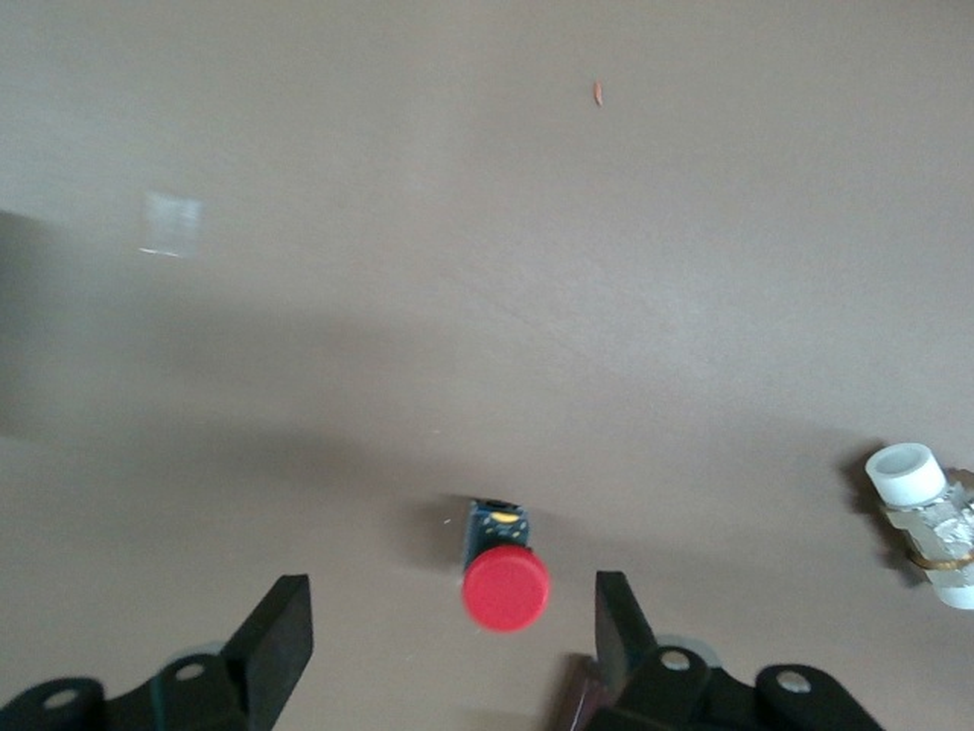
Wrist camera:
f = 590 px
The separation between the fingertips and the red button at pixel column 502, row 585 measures four inches.
